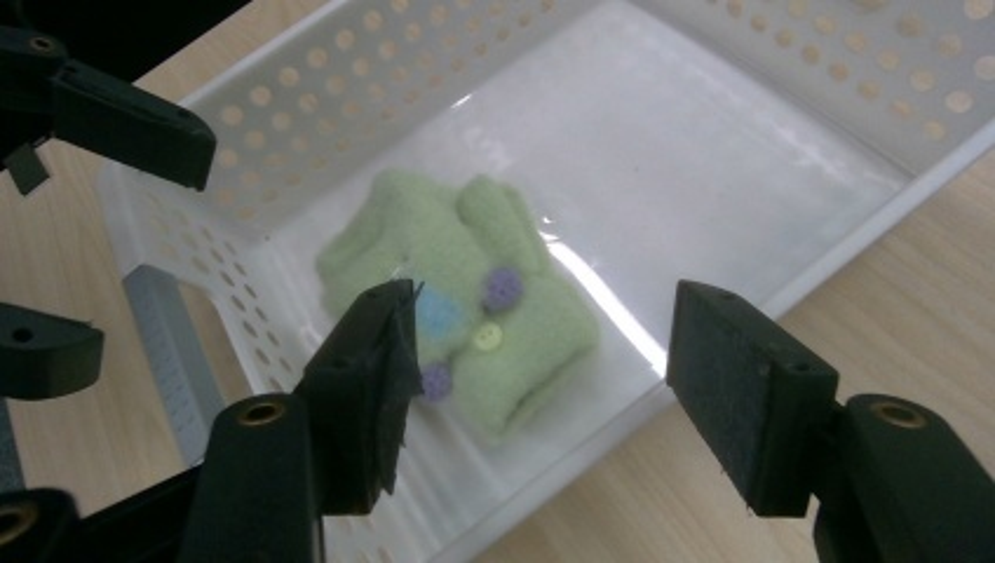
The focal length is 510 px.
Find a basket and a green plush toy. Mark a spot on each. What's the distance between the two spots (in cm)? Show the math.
Basket: pixel (719, 134), depth: about 24.6 cm
Green plush toy: pixel (505, 322), depth: about 19.0 cm
Gap across the image: about 13.6 cm
Depth gap = 24.6 - 19.0 = 5.6 cm
Straight-line distance = sqrt(gap across the image^2 + depth gap^2) = sqrt(13.6^2 + 5.6^2) = 14.7 cm
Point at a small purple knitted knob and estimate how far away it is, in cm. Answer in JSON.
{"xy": [503, 285], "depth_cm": 18.6}
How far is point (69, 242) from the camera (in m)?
0.31
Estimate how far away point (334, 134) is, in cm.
26.0
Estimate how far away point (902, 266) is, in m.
0.20
